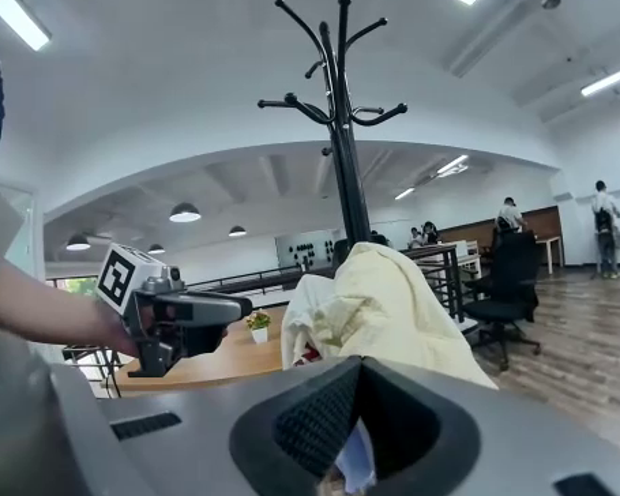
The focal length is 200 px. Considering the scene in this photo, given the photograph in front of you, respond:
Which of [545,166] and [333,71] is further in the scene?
[545,166]

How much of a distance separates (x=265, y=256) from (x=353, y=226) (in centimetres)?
701.2

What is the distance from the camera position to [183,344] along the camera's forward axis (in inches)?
9.66

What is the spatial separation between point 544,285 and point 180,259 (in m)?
9.571

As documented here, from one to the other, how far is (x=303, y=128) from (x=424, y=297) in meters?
1.993

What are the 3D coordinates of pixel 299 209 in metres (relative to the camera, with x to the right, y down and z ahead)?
(-0.376, -1.277, 6.880)

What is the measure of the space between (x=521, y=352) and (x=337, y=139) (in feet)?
6.771

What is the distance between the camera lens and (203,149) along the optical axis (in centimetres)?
176.0

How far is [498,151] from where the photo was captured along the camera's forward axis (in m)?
1.917

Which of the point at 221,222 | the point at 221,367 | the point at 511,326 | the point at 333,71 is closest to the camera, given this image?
the point at 333,71

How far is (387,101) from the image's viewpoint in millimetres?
1896

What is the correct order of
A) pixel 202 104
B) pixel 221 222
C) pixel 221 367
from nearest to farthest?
1. pixel 221 367
2. pixel 202 104
3. pixel 221 222

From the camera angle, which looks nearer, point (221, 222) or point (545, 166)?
point (545, 166)

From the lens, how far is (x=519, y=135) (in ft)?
6.479

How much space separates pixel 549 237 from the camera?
2433 mm

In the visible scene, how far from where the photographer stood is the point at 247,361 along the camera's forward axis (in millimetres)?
738

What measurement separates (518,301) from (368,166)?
16.308ft

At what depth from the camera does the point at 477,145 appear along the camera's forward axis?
1.906 meters

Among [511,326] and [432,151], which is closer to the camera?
[511,326]

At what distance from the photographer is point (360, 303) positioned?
0.189 meters

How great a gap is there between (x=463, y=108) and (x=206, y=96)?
10.006 feet

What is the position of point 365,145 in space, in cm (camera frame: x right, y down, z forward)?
(52.5, -105.5, 192.8)

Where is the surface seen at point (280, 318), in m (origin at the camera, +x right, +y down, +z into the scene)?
(-0.197, 0.433, 1.269)
